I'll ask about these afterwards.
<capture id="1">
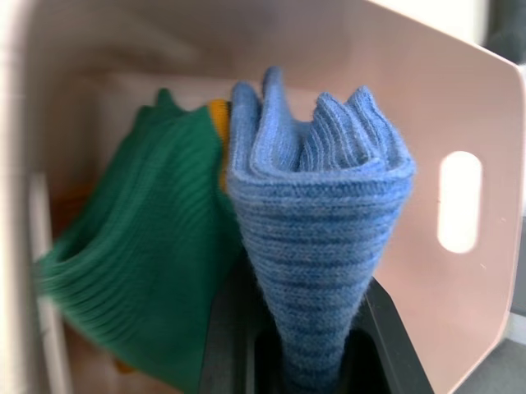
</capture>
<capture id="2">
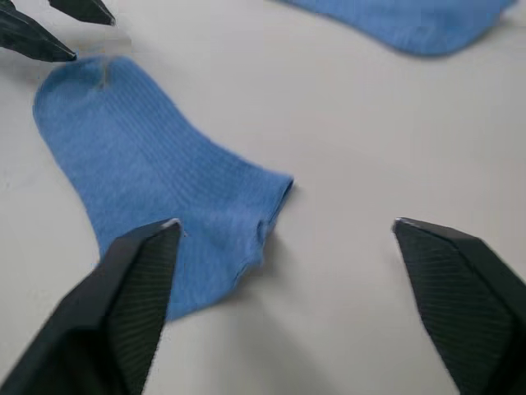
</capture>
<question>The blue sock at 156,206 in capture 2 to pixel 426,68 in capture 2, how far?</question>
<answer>7.2 in</answer>
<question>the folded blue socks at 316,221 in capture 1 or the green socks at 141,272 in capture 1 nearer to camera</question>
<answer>The folded blue socks</answer>
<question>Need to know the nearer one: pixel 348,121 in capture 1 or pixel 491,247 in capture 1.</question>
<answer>Pixel 348,121 in capture 1</answer>
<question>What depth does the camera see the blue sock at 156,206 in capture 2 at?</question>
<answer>6.6 in</answer>
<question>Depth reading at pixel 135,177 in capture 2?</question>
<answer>7.1 in</answer>
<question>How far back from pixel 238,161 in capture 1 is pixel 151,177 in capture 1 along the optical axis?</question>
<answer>0.9 in</answer>
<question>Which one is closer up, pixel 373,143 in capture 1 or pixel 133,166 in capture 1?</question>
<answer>Pixel 373,143 in capture 1</answer>
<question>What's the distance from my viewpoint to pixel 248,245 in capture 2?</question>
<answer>5.7 in</answer>
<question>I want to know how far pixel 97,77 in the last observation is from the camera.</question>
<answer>9.0 in</answer>
